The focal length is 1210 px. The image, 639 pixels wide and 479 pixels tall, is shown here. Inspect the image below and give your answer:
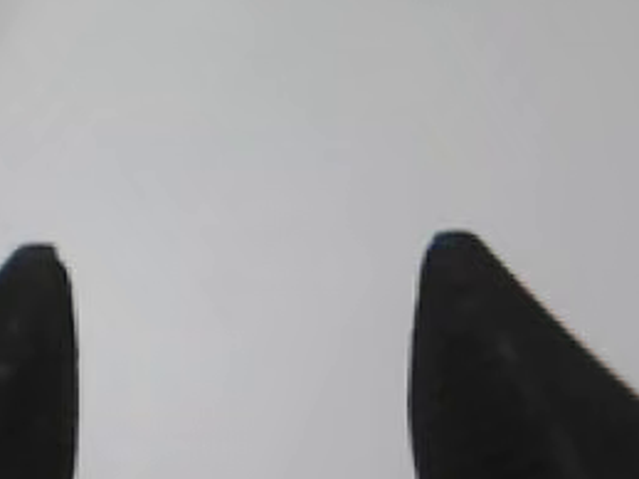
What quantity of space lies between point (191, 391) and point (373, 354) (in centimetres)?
5.3

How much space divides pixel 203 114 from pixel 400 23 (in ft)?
0.253

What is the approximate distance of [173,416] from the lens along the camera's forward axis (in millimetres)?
346

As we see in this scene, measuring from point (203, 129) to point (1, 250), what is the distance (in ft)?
0.245

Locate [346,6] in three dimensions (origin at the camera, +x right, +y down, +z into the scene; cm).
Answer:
(1.0, -8.1, 41.9)

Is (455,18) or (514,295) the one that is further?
(455,18)

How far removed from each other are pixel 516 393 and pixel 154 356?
0.887 ft

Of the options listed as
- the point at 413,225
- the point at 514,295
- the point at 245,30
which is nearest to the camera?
the point at 514,295

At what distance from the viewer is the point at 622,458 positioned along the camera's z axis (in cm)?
8.4

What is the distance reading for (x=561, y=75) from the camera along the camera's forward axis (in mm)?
404

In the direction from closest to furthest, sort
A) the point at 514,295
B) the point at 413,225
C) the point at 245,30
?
1. the point at 514,295
2. the point at 413,225
3. the point at 245,30

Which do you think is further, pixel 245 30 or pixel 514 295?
pixel 245 30

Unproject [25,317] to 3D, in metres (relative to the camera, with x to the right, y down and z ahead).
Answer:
(-0.024, 0.006, 0.100)

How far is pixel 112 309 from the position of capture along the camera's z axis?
0.361 m

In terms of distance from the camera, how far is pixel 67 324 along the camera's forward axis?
111mm

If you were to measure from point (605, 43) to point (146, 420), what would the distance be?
198mm

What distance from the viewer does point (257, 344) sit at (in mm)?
356

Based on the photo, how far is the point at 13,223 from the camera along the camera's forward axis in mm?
375

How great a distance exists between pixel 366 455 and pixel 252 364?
41 millimetres

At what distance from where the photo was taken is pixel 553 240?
1.227 feet

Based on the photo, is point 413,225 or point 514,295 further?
point 413,225

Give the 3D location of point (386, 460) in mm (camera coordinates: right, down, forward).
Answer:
(18, 59, 340)

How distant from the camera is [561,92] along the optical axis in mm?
401
